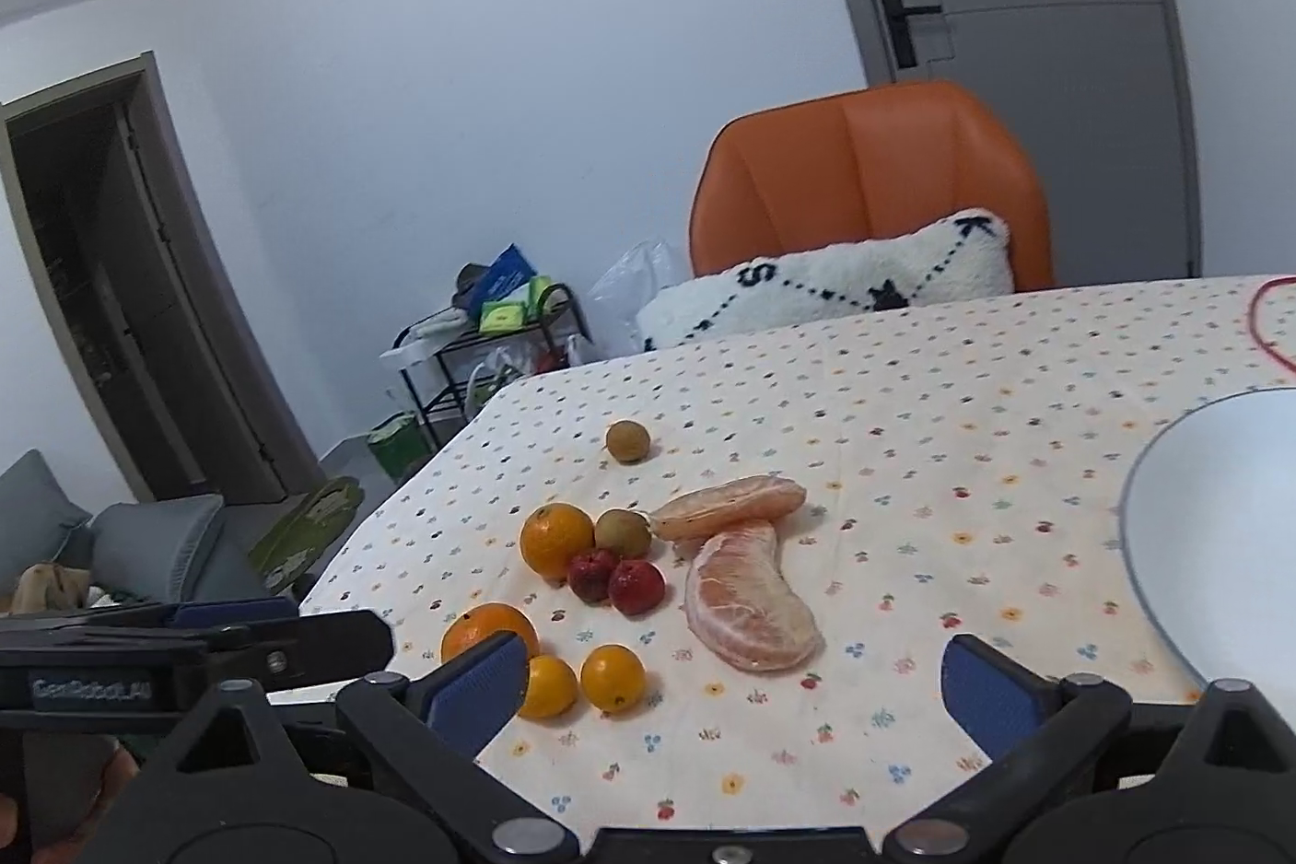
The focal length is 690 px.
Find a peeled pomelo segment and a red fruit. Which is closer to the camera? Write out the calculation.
Peeled pomelo segment: at (746, 612), depth: about 26.0 cm
Red fruit: at (638, 588), depth: about 29.5 cm
Compare the depths: 26.0 < 29.5
Closer: peeled pomelo segment
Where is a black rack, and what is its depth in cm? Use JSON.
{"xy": [428, 409], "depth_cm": 222.5}
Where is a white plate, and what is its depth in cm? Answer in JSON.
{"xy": [1283, 520], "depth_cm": 21.8}
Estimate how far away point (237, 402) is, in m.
2.387
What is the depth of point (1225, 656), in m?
0.184
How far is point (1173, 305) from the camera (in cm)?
41.6
